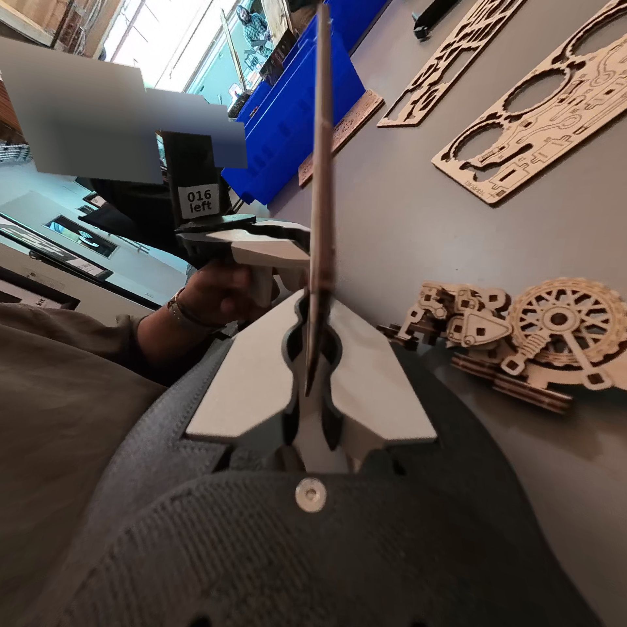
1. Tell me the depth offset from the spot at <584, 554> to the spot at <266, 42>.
The gap is 442.4 centimetres.
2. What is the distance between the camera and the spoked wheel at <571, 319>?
Maybe 9.4 centimetres.
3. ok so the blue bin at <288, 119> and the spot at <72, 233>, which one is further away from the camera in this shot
The spot at <72, 233>, it's more distant.
